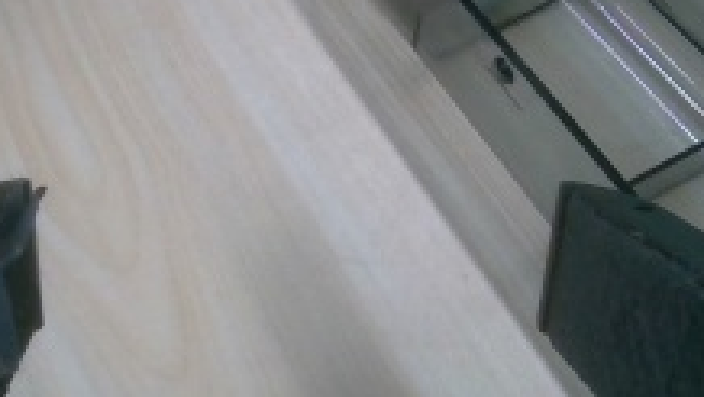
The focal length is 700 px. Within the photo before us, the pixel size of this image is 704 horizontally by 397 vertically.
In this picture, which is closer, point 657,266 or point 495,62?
point 657,266

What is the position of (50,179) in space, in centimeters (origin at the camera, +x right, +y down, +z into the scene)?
(-8.2, -0.5, 18.0)

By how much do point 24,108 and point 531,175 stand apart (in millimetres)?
136

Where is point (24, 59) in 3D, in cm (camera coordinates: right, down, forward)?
(-9.7, -4.1, 19.5)

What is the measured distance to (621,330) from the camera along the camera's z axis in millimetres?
89

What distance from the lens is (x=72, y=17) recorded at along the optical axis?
0.201m

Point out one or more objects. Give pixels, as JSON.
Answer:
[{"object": "clear compartment box", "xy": [641, 27]}]

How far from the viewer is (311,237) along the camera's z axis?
0.578 ft

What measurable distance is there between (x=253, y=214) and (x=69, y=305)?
0.169 ft

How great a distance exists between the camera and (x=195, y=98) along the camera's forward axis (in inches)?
7.52

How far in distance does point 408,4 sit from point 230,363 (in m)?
0.097

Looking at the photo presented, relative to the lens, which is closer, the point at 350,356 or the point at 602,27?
the point at 350,356

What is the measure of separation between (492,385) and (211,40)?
117 mm

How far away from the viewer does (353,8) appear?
20.5 cm

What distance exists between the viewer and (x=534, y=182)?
0.169m

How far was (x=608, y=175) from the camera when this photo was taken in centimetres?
13.6

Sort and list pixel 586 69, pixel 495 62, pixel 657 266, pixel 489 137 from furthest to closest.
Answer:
pixel 586 69 > pixel 489 137 > pixel 495 62 > pixel 657 266

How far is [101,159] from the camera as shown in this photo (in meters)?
0.183
